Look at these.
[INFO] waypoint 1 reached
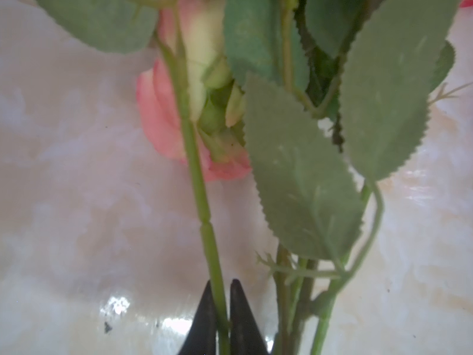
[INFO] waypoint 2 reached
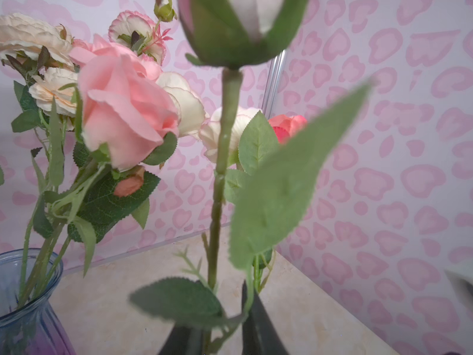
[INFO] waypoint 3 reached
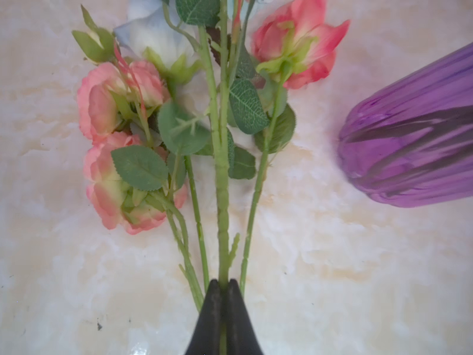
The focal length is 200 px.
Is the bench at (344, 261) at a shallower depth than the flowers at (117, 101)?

no

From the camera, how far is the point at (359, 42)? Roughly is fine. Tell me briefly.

Depth: 25 cm.

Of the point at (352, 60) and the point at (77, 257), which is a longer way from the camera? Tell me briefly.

The point at (352, 60) is further away.

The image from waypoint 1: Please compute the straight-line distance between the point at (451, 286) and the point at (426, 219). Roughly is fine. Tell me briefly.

Straight line: 5 cm.

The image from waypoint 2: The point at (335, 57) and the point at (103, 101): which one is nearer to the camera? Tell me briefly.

The nearer one is the point at (103, 101).

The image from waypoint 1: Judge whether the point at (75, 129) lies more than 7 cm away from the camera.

yes

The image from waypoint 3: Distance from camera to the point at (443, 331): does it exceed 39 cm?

no

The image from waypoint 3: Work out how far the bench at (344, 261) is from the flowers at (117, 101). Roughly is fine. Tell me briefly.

Around 24 cm, point to point.

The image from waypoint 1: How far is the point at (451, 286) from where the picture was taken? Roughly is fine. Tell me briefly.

15 cm from the camera.

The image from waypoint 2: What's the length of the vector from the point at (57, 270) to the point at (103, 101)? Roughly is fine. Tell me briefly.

My estimate is 25 cm.

